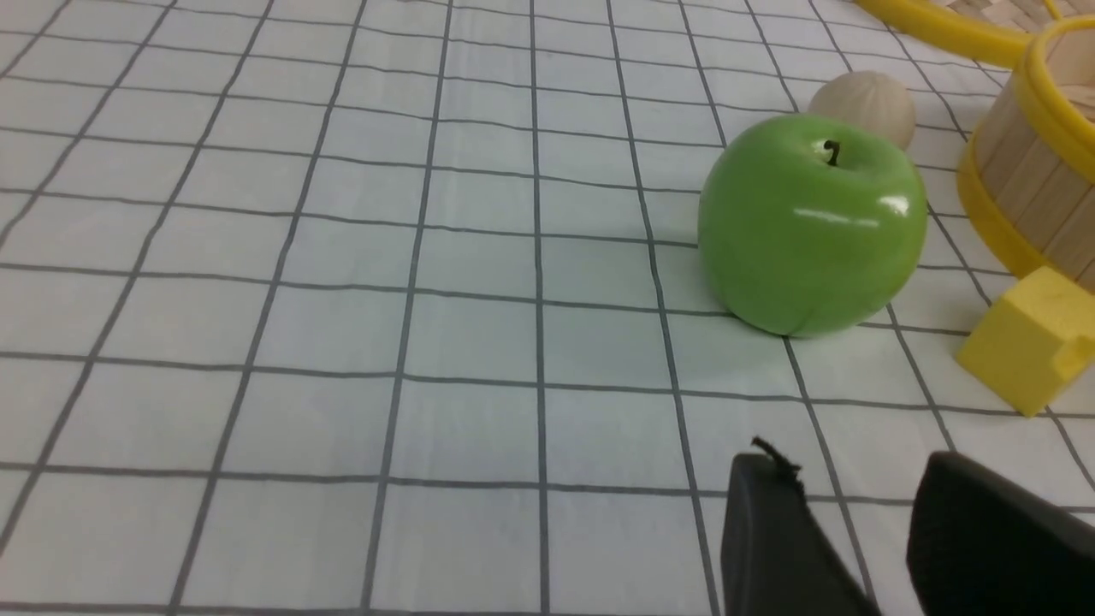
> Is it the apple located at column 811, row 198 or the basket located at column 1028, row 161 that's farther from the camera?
The basket.
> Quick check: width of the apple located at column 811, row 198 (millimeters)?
Roughly 77 mm.
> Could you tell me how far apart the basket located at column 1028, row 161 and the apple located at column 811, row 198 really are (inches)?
Roughly 5.9 in.
